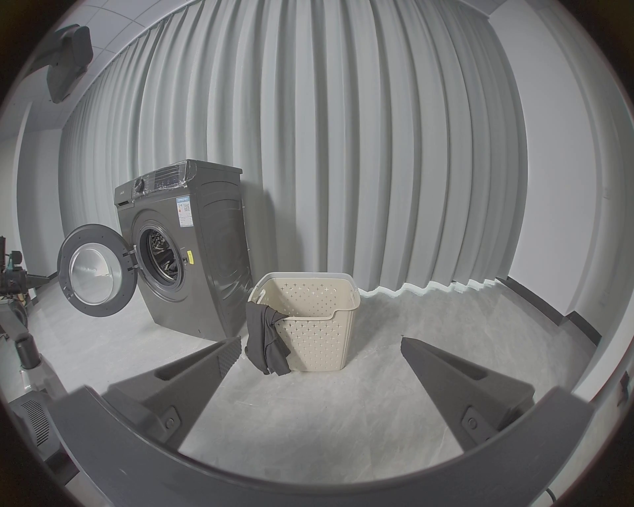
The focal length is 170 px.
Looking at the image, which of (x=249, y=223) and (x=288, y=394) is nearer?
(x=288, y=394)

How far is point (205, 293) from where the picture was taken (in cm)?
63.7

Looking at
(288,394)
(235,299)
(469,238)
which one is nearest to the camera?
(288,394)

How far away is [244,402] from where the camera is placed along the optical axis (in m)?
0.490

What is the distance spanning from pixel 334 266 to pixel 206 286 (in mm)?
795

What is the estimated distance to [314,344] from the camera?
58.0 centimetres

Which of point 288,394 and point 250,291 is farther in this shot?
point 250,291

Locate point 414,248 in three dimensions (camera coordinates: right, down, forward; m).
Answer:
(0.681, -0.029, 1.115)

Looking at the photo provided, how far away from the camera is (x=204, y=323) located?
70.4 centimetres

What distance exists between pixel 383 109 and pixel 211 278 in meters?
1.264

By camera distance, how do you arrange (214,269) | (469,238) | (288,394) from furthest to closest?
(469,238) > (214,269) > (288,394)

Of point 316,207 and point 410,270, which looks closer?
point 316,207

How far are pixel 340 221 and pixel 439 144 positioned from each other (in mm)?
807

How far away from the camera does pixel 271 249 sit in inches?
45.33

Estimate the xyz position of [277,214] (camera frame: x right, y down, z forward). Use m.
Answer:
(-0.250, -0.239, 1.031)

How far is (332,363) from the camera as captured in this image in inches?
24.14

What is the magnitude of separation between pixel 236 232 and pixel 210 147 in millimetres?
665

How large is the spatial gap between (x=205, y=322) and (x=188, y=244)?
1.296 feet

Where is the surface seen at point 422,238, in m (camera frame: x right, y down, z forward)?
(0.723, -0.096, 1.068)

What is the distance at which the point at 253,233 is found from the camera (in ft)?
3.596

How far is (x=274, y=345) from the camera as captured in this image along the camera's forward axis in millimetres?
518

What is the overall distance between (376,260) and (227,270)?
0.904m

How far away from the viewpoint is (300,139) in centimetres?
92.2
